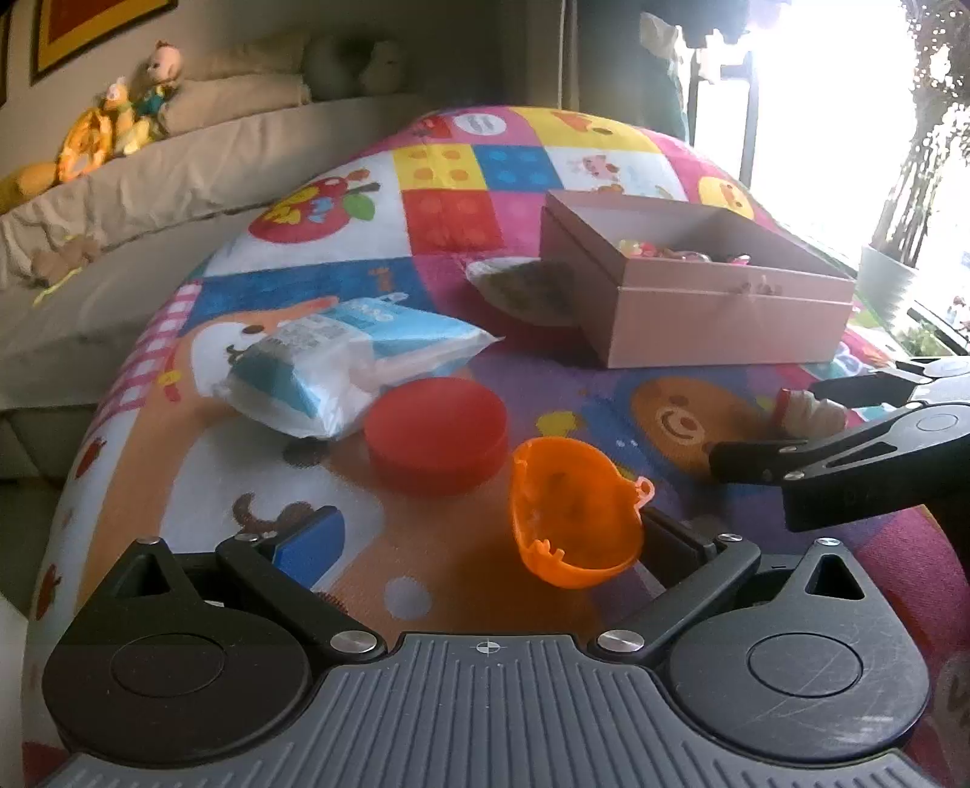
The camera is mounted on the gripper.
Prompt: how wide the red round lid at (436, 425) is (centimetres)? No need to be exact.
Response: Approx. 6 cm.

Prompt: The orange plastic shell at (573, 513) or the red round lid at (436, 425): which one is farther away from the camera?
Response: The red round lid.

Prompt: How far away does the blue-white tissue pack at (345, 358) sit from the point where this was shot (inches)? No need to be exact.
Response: Approx. 7 in.

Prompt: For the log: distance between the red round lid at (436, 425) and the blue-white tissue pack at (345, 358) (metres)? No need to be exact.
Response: Approx. 0.05 m.

